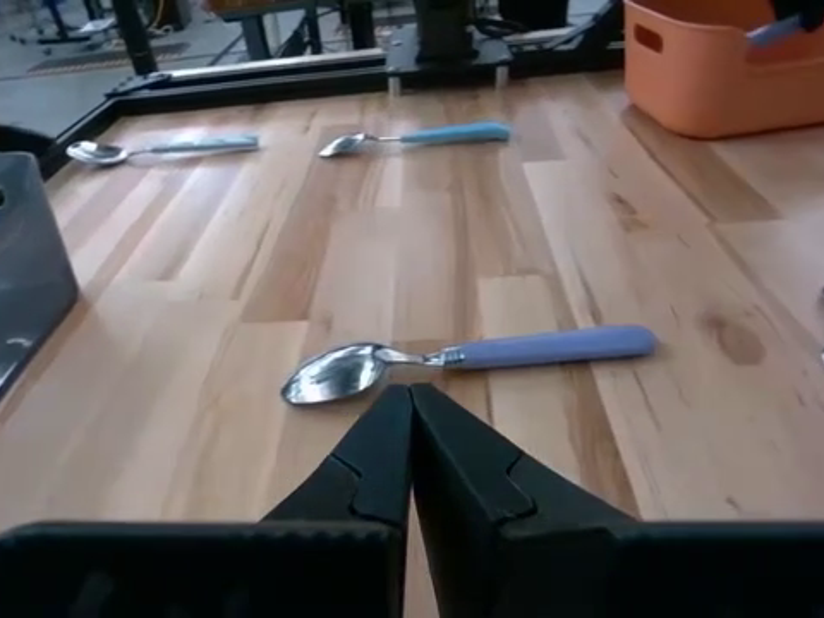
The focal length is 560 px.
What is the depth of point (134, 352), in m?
0.288
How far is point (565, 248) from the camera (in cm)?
31.6
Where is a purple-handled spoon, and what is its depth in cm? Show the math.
Pixel: (337, 375)
Opposite edges: (288, 380), (645, 328)
Apparent span = √((645 - 288)² + (380 - 328)²) = 361 px
True span ≈ 16.1 cm
Depth = focal length × true span / apparent span = 560 × 16.1 / 361 = 25.0 cm
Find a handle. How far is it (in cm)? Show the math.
Pixel: (605, 342)
Opposite edges: (463, 354), (654, 338)
Apparent span = √((654 - 463)² + (354 - 338)²) = 192 px
True span ≈ 8.4 cm
Depth = focal length × true span / apparent span = 560 × 8.4 / 192 = 24.5 cm
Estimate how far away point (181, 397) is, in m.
0.258
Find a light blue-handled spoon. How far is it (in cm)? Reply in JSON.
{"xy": [483, 131], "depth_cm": 44.3}
